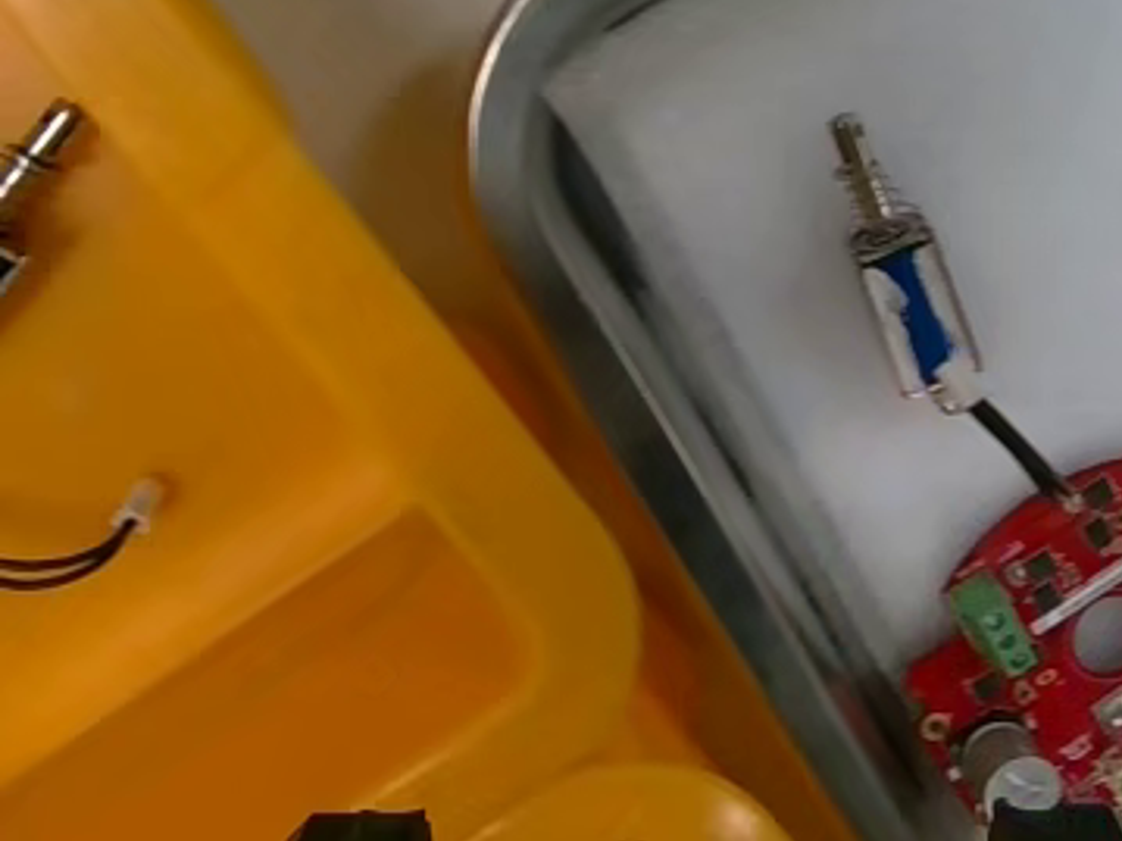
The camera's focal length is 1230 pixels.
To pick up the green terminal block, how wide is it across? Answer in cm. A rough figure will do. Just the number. 1
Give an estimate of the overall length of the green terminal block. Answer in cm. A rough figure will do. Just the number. 2
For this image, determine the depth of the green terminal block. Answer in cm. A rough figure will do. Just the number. 24
